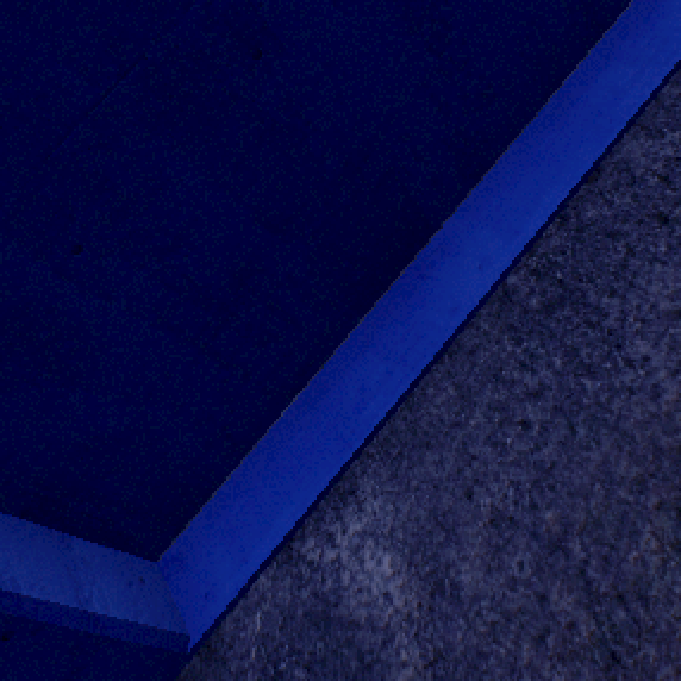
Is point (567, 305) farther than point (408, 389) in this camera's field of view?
No

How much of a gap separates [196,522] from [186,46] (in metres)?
2.41

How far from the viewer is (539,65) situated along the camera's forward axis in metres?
3.76

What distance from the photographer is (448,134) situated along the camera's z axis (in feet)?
12.1

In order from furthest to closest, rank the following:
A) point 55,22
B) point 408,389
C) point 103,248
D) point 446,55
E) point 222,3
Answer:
point 408,389 > point 446,55 > point 103,248 > point 222,3 > point 55,22

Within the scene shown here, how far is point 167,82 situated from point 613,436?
7.31ft

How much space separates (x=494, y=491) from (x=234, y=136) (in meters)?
1.82

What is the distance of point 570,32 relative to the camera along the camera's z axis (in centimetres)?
376

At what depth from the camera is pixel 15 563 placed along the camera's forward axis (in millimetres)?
3294

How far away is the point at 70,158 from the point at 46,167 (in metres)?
0.09

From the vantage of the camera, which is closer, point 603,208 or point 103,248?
point 103,248

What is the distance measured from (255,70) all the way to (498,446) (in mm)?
1885

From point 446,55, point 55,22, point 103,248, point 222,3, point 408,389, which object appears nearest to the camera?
point 55,22

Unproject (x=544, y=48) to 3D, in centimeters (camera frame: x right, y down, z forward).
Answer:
(107, -153, 372)

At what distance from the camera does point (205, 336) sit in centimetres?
356

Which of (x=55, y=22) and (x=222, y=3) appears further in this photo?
(x=222, y=3)

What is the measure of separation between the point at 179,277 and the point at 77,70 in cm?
100

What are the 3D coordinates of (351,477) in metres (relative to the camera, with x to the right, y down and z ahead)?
(0.06, 0.59, 3.76)

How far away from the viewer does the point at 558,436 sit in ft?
10.7

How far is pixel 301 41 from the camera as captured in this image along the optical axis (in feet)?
9.82

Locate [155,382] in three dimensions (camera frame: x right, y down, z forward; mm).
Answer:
(-814, 147, 3551)

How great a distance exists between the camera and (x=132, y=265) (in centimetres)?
317

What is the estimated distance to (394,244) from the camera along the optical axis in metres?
3.88
